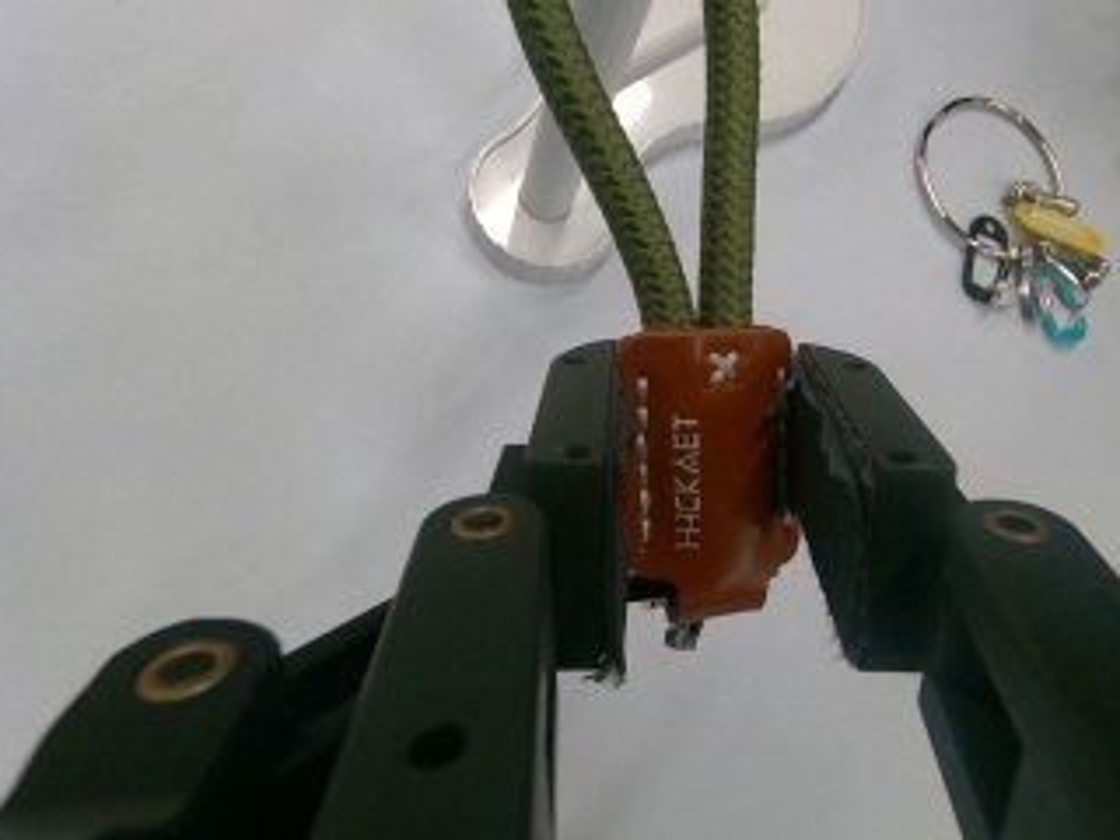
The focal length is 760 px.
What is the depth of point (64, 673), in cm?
22.2
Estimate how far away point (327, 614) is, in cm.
24.7
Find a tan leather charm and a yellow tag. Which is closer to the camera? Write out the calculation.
Tan leather charm: at (708, 526), depth ≈ 9.6 cm
Yellow tag: at (1051, 225), depth ≈ 36.7 cm
Depths: 9.6 < 36.7
Closer to the camera: tan leather charm
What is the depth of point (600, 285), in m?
0.301
